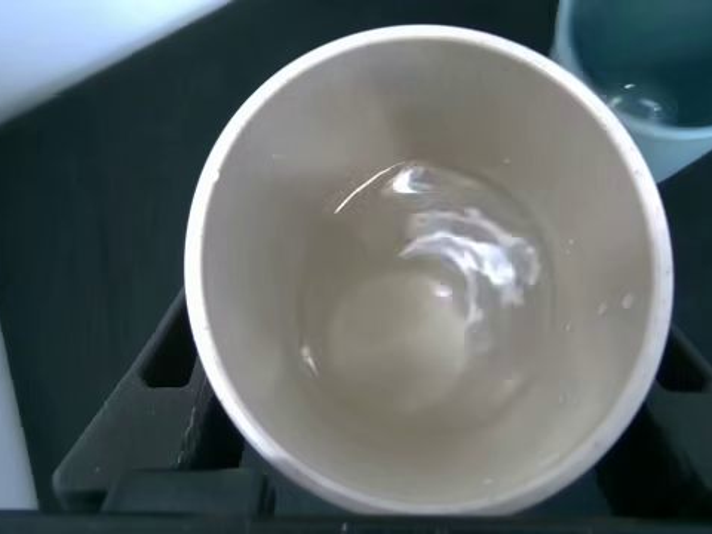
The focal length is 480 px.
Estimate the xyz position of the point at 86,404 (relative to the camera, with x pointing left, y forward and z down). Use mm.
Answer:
(164, 291, 84)

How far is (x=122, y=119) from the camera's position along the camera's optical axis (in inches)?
12.22

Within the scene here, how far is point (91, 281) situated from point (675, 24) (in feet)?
1.076

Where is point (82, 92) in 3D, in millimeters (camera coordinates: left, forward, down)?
(185, 323, -118)

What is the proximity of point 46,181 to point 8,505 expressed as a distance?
0.664ft

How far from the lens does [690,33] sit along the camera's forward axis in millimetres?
178

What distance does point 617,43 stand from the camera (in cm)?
19.6

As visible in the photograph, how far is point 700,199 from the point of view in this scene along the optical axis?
0.216 meters

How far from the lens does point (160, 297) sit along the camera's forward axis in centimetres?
28.6

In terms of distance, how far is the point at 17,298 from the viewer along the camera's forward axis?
0.315 m

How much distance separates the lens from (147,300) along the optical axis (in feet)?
0.946

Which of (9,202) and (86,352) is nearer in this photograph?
(86,352)

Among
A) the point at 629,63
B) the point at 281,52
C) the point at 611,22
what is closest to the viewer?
the point at 611,22

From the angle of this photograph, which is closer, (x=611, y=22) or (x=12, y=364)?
(x=611, y=22)

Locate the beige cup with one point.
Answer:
(429, 282)

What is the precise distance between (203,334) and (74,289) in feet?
0.912

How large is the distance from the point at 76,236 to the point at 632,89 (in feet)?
1.075

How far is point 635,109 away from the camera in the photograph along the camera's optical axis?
0.722 ft
